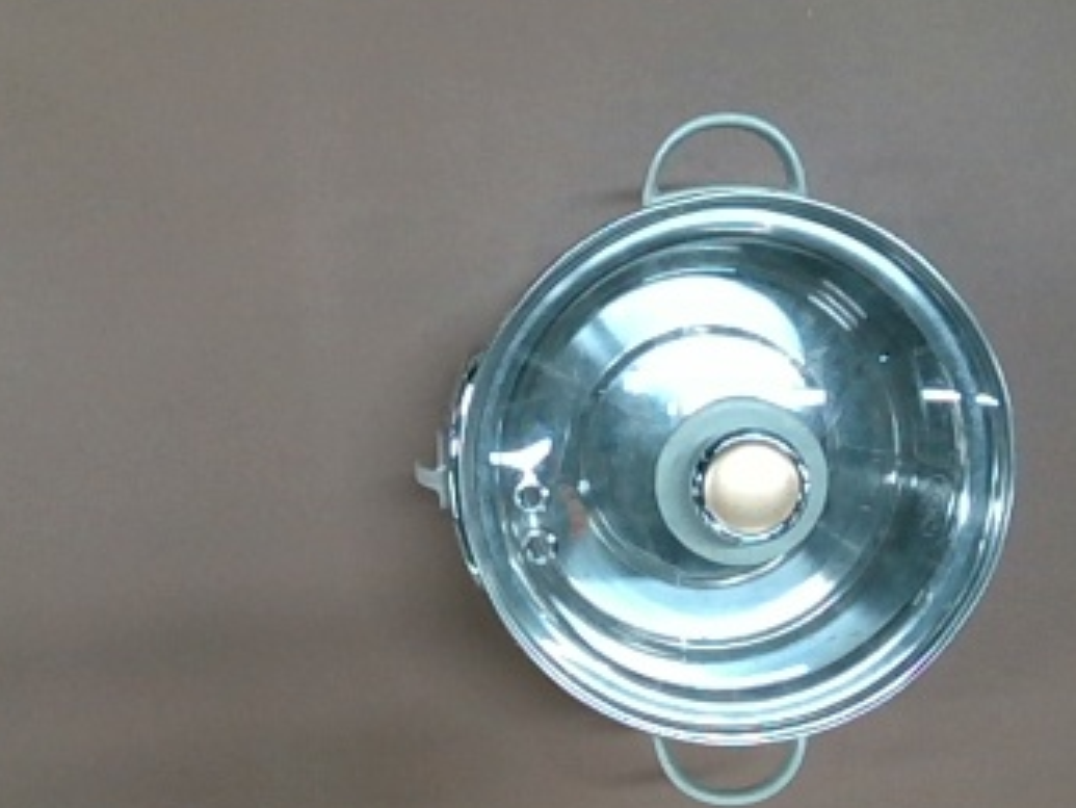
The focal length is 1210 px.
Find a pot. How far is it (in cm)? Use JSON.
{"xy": [725, 472], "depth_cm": 46.9}
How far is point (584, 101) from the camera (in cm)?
63.7
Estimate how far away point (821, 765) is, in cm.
66.5
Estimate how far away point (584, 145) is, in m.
0.640
